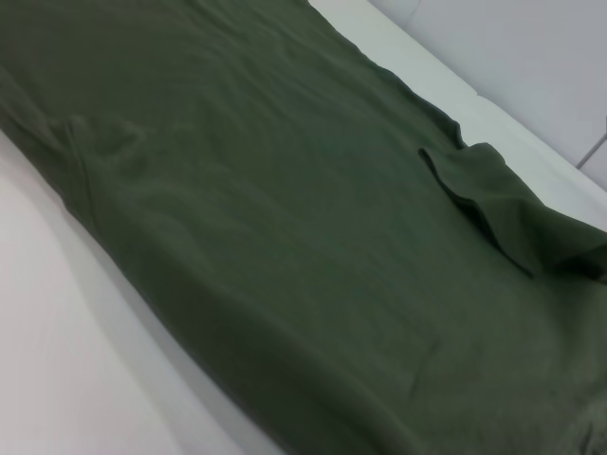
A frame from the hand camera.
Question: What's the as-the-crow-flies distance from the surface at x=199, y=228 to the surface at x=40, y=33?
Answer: 18 centimeters

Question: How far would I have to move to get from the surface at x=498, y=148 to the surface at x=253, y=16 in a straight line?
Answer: 34 centimeters

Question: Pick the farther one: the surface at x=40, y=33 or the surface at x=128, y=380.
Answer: the surface at x=40, y=33

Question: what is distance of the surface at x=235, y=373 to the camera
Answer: 23 centimeters

